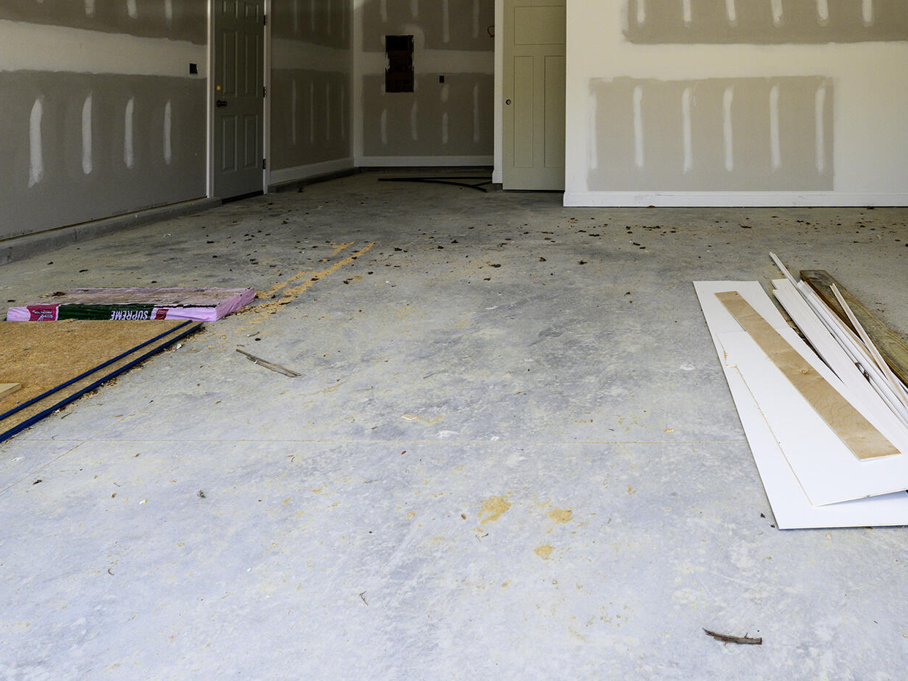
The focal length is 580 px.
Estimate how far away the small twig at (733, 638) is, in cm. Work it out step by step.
Endpoints: (706, 633), (762, 642)
Actual size ≈ 11.0 cm
Size in pixels = √((762 - 706)² + (642 - 633)²) = 57 px
Depth = focal length · actual size / size in pixels = 580 · 11.0 / 57 = 111.9 cm
